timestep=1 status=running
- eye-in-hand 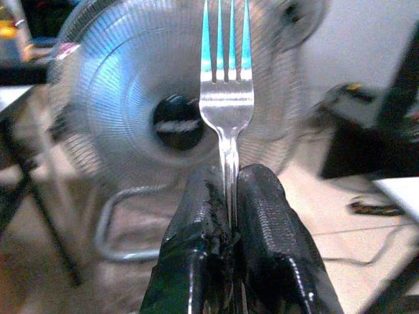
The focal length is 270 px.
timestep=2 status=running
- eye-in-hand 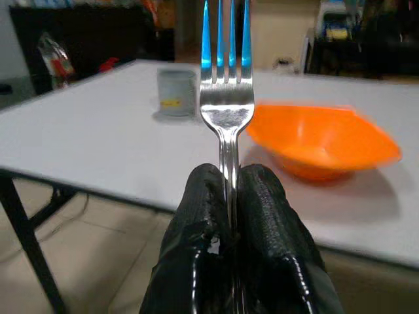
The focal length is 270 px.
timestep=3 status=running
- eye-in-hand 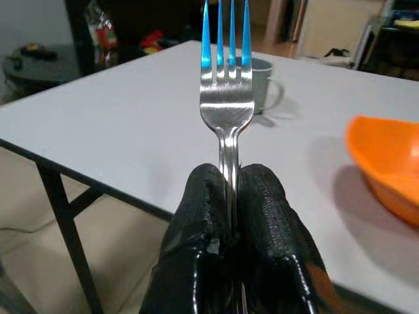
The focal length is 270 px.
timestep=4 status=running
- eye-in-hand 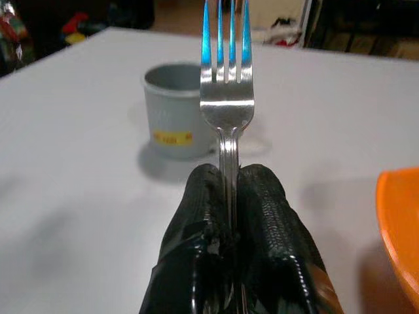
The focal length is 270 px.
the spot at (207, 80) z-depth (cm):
12.2
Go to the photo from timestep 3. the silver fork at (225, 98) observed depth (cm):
12.3
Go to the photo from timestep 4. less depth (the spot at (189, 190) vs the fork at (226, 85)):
spot at (189, 190)
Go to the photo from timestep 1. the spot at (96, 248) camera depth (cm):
55.4
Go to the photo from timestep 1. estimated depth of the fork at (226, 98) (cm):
11.6
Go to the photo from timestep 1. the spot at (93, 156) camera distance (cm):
36.4
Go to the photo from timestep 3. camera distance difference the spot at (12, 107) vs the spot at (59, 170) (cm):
10.1
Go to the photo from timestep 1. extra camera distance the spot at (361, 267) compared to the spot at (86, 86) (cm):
55.3
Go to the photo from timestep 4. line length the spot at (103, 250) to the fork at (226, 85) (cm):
15.2
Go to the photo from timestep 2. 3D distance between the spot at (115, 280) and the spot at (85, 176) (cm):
69.6
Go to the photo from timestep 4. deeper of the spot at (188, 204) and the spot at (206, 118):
spot at (206, 118)
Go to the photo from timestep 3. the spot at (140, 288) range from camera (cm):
84.0
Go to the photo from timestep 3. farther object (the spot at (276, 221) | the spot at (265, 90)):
spot at (265, 90)
